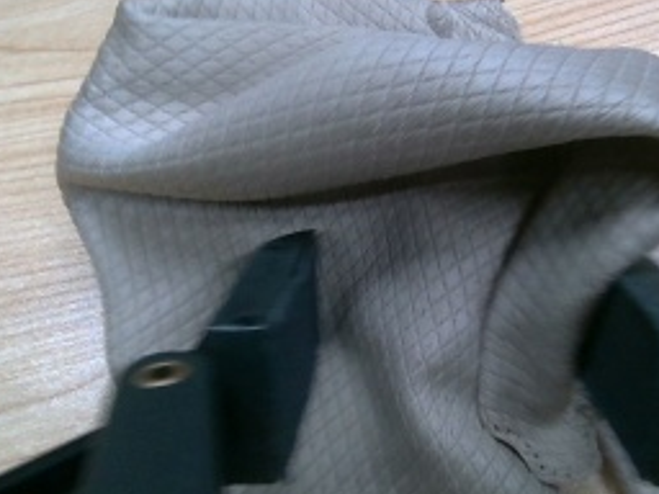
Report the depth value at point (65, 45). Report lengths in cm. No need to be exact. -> Approximately 15cm.
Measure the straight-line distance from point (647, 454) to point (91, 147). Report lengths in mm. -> Approximately 97mm.
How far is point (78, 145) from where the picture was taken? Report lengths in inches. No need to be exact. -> Approximately 4in.
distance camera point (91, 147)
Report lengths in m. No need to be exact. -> Approximately 0.10m.
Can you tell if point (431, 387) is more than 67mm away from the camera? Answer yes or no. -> Yes.
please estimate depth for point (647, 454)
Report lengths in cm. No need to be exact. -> Approximately 7cm.
